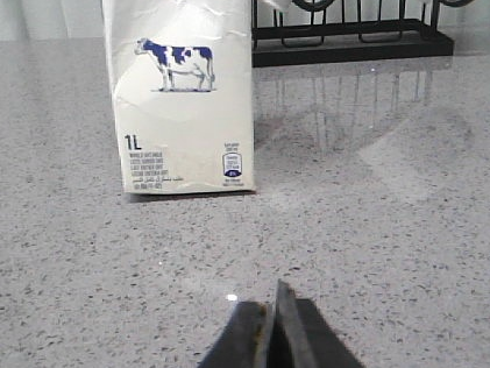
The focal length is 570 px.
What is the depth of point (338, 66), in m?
0.575
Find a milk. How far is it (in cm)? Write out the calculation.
Position in the image: (175, 7)
Opposite edges: (108, 74), (250, 69)
Span in pixels = √((250 - 108)² + (74 - 69)²) = 142 px
Physical span ≈ 7.2 cm
Distance = focal length · physical span / span in pixels = 570 · 7.2 / 142 = 28.9 cm
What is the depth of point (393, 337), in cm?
21.5
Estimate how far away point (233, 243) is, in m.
0.279
